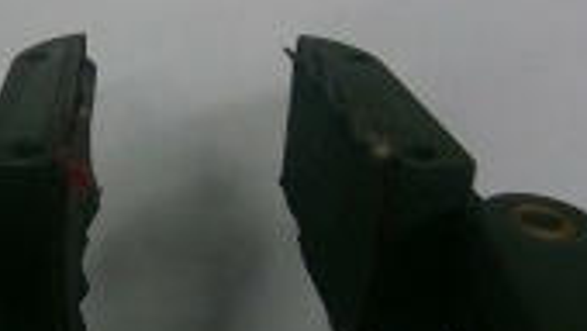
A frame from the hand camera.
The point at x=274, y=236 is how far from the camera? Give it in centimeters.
Approx. 12.0 cm
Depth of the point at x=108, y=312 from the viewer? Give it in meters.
Approx. 0.110 m
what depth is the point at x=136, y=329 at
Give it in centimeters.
Approx. 11.0 cm
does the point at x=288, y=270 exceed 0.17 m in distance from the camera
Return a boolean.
False
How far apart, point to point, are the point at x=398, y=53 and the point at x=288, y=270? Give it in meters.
Approx. 0.046 m
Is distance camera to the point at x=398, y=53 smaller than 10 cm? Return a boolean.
False
